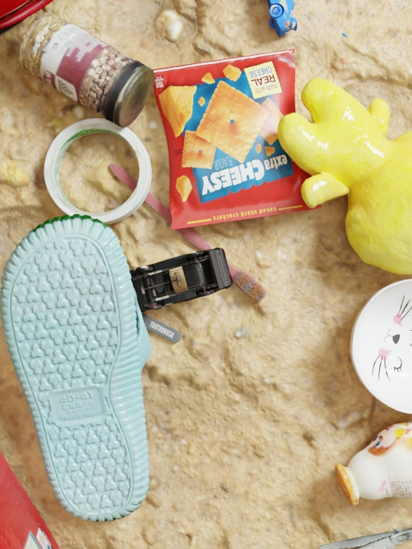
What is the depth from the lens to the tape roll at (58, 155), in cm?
62.1
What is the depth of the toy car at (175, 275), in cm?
61.0
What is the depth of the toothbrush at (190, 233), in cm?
62.8
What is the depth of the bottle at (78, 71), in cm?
60.0
